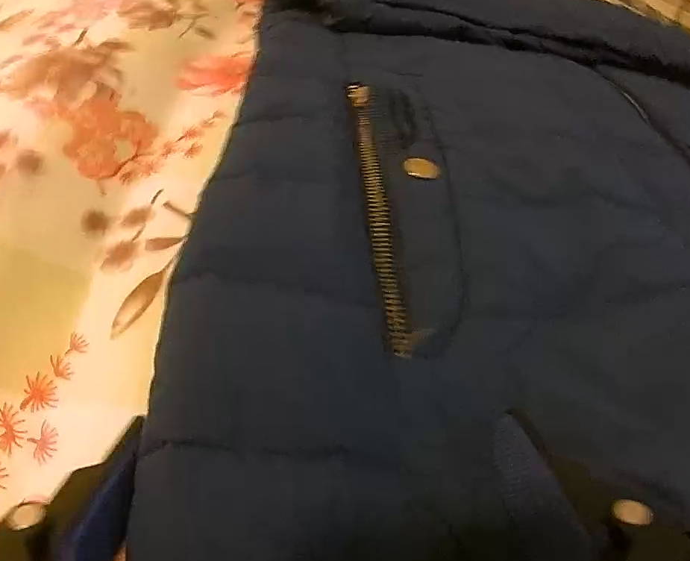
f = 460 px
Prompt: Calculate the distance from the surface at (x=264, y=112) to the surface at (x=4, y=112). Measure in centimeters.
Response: 13.1 centimeters

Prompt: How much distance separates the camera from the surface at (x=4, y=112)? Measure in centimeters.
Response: 16.8 centimeters

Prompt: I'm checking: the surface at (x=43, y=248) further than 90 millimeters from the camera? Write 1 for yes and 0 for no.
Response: 1

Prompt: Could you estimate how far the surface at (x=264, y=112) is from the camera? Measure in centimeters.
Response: 20.3 centimeters

